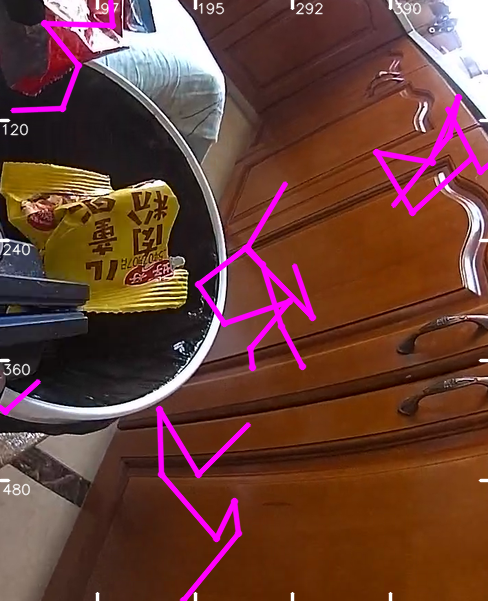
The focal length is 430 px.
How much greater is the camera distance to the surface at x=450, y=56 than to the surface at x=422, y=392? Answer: 930 millimetres
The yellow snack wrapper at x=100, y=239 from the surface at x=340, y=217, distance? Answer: 616 millimetres
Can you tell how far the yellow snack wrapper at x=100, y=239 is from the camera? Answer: 131 millimetres
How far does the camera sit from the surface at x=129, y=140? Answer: 253 millimetres
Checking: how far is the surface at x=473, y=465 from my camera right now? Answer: 305 millimetres
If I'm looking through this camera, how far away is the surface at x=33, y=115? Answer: 220 millimetres
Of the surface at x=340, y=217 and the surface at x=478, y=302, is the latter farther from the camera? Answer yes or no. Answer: No
